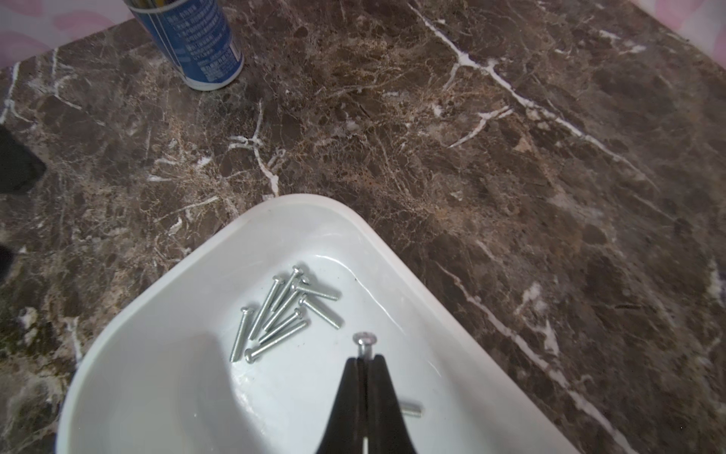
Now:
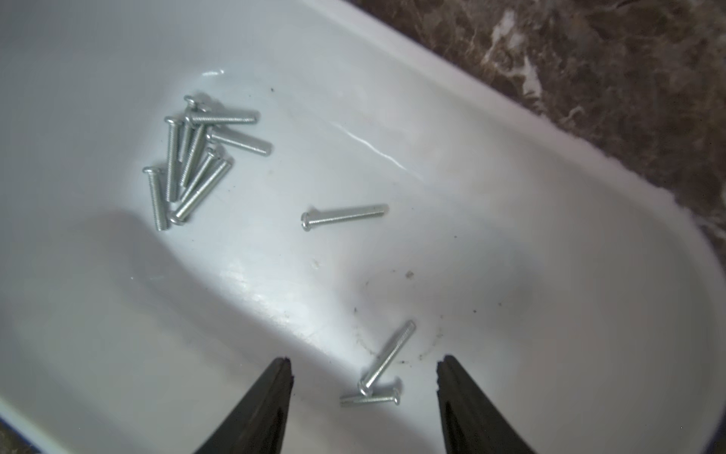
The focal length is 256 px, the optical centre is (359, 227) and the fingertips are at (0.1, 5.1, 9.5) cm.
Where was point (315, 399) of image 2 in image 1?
out of view
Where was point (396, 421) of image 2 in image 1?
out of view
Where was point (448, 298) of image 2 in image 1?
out of view
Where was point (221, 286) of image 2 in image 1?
[256, 426]
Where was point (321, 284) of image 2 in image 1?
out of view
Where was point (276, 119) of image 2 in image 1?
[353, 301]
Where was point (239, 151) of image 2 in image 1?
[317, 317]
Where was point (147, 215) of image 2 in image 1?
[227, 345]
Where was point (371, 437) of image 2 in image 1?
out of view
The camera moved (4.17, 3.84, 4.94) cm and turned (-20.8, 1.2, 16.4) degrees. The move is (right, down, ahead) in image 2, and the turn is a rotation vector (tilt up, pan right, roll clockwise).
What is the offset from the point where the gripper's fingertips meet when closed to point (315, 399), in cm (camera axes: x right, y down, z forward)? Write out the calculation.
Match in image 1: out of view, so can't triangulate
Depth by eye ≈ 14.2 cm
Right of the camera ≈ -2.5 cm
Down from the camera ≈ 8.9 cm
From the fingertips = (right, down, depth) - fingertips = (-2.5, 8.9, 14.2) - (0.1, 5.1, 9.5) = (-2.6, 3.8, 4.7) cm
Between the fingers? no
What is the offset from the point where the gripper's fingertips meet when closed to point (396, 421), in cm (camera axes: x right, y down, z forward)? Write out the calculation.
Match in image 1: out of view, so can't triangulate
Depth by eye ≈ 13.8 cm
Right of the camera ≈ 2.0 cm
Down from the camera ≈ 9.8 cm
From the fingertips = (right, down, depth) - fingertips = (2.0, 9.8, 13.8) - (0.1, 5.1, 9.5) = (1.9, 4.7, 4.3) cm
Between the fingers? no
